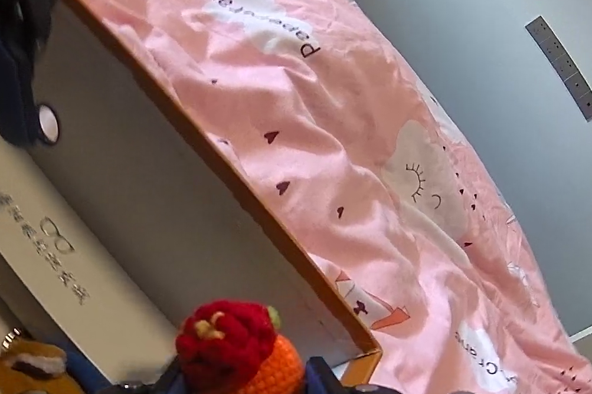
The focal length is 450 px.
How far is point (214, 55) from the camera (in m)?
0.418
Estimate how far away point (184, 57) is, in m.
0.362
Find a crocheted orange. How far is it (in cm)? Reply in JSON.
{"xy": [244, 374], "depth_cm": 12.7}
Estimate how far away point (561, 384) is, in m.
0.727
